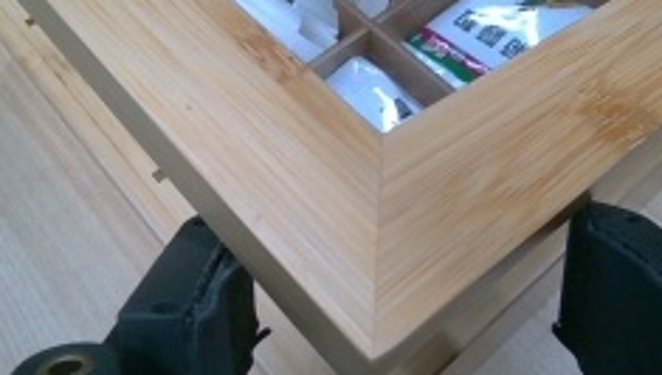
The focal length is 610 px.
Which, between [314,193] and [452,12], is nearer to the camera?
[314,193]

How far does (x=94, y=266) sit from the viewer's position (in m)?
0.22

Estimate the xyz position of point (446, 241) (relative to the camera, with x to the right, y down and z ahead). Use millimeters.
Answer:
(15, 7, 78)

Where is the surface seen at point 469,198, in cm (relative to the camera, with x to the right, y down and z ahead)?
(1.9, 0.2, 8.1)

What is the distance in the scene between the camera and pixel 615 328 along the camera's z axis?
0.262 feet

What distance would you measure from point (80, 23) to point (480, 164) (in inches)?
2.44

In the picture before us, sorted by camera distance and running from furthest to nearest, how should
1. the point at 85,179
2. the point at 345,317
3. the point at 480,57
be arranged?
the point at 85,179 → the point at 480,57 → the point at 345,317

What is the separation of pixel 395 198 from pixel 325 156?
0.01 meters

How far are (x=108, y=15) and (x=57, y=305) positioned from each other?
154 mm

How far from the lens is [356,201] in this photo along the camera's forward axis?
3.14 inches

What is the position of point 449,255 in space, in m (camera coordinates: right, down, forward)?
(0.015, 0.009, 0.077)

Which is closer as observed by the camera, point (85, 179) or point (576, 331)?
point (576, 331)

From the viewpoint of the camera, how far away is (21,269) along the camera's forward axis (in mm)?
225

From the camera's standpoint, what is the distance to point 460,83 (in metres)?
0.17

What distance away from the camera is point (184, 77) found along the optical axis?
0.290ft

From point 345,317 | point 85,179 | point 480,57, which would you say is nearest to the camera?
point 345,317

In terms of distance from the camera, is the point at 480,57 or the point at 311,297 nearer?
the point at 311,297

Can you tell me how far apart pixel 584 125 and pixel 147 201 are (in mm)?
99

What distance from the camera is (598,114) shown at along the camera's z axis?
9.1cm

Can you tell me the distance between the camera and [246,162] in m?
0.08

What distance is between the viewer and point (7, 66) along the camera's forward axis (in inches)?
10.73
